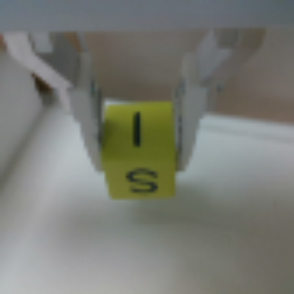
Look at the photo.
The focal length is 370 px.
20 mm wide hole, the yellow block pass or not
no
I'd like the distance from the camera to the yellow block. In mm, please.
~189 mm
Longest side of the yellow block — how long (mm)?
~55 mm
